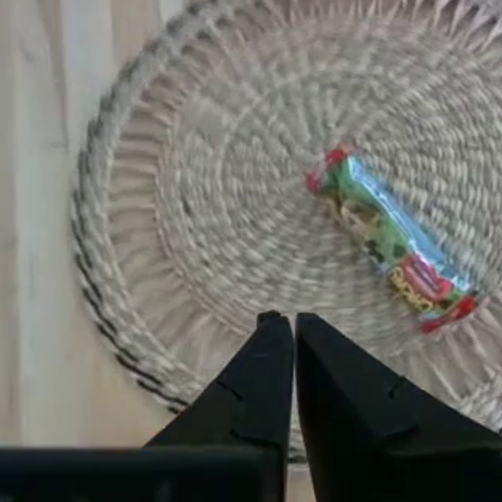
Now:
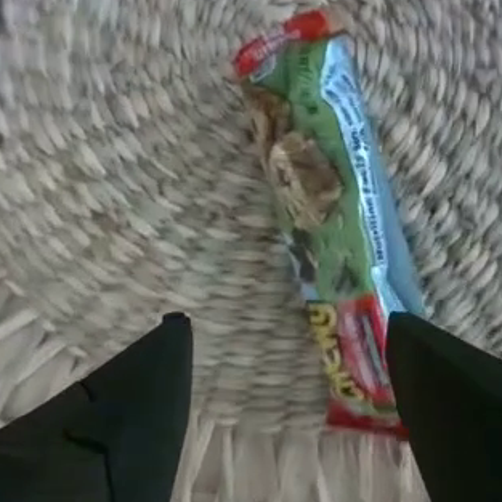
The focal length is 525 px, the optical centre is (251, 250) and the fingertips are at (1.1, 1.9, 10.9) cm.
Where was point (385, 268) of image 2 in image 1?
[415, 241]
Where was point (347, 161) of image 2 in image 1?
[376, 201]
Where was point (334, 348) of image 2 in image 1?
[407, 286]
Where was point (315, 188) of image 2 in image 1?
[367, 218]
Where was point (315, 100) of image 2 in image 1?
[351, 182]
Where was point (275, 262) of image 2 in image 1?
[363, 268]
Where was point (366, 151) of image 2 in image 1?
[383, 195]
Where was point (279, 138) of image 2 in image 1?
[342, 204]
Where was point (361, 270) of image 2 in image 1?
[403, 244]
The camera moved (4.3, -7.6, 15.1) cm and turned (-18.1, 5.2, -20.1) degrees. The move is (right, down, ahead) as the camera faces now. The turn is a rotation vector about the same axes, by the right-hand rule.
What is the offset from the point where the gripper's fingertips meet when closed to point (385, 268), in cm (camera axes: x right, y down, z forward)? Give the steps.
In image 1: (415, 241)
Lens distortion: small
Without the rotation = (415, 241) rotated by (18.1, -5.2, 20.1) degrees = (392, 126)
Shift in y = 126 - 268 = -142 px
Pixels from centre = 126 - 250 = -124 px
Depth = (focal length * move down - pixels from centre * move ahead) / shift = (525 * (-7.6) - (-124) * 15.1) / (-142) = (-3990 - (-1872.4)) / (-142) = -2117.6 / (-142) = 14.9 cm
Right of the camera = (x - centre x) * depth / focal length = (385 - 251) * 14.9 / 525 = 3.8 cm
Down from the camera = (y - centre y) * depth / focal length = (268 - 250) * 14.9 / 525 = 0.5 cm
Offset = (right, down, depth) - fingertips = (3.8, 0.5, 14.9) - (1.1, 1.9, 10.9) = (2.7, -1.4, 4.0) cm
Between the fingers? no
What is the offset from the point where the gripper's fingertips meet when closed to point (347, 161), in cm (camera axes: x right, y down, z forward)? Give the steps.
In image 1: (376, 201)
Lens distortion: small
Without the rotation = (376, 201) rotated by (18.1, -5.2, 20.1) degrees = (374, 71)
Shift in y = 71 - 161 = -90 px
Pixels from centre = 71 - 250 = -179 px
Depth = (focal length * move down - pixels from centre * move ahead) / shift = (525 * (-7.6) - (-179) * 15.1) / (-90) = (-3990 - (-2702.9)) / (-90) = -1287.1 / (-90) = 14.3 cm
Right of the camera = (x - centre x) * depth / focal length = (347 - 251) * 14.3 / 525 = 2.6 cm
Down from the camera = (y - centre y) * depth / focal length = (161 - 250) * 14.3 / 525 = -2.4 cm
Offset = (right, down, depth) - fingertips = (2.6, -2.4, 14.3) - (1.1, 1.9, 10.9) = (1.5, -4.3, 3.4) cm
Between the fingers? no
